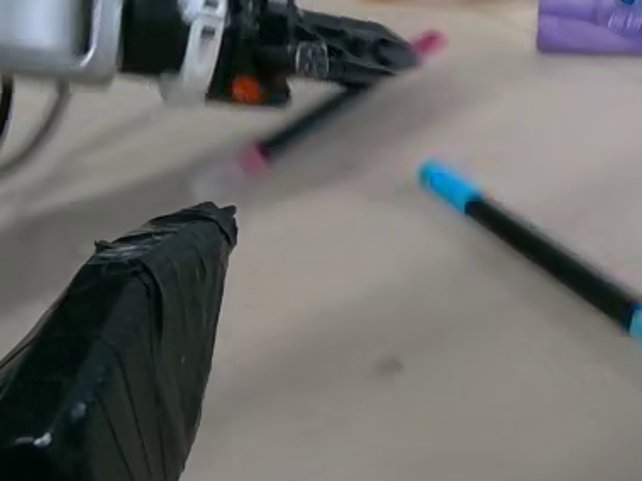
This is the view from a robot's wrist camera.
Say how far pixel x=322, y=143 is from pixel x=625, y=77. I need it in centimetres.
approximately 16.7 centimetres
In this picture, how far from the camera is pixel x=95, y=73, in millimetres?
approximately 252 millimetres
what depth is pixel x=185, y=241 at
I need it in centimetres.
approximately 8.7 centimetres
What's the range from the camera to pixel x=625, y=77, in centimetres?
approximately 33.4 centimetres
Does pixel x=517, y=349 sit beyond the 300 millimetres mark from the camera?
no
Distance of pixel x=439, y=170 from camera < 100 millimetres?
no
